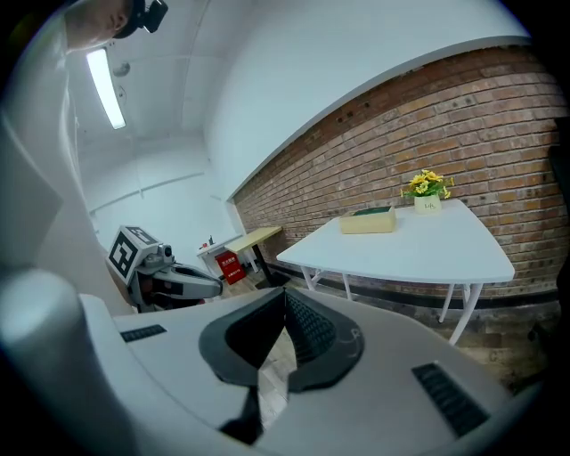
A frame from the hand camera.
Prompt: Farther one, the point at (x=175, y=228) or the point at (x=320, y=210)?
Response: The point at (x=175, y=228)

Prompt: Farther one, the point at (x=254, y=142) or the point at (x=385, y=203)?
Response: The point at (x=254, y=142)

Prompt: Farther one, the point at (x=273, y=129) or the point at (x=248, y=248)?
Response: The point at (x=248, y=248)

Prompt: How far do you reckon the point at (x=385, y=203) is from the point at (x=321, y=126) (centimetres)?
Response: 67.2 centimeters

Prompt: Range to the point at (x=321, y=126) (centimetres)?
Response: 81.1 centimeters

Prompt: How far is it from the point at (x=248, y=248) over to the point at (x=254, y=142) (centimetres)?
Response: 108.3 centimeters

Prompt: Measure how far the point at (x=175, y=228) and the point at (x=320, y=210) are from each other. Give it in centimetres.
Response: 242.7 centimeters

